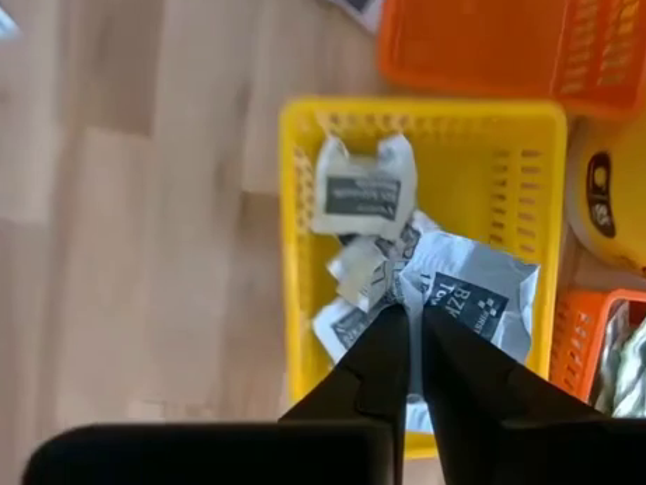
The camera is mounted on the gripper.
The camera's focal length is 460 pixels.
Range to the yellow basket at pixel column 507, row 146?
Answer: 0.204 m
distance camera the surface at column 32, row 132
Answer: 0.226 m
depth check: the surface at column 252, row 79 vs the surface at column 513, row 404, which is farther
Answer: the surface at column 252, row 79
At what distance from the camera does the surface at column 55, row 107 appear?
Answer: 0.225 m
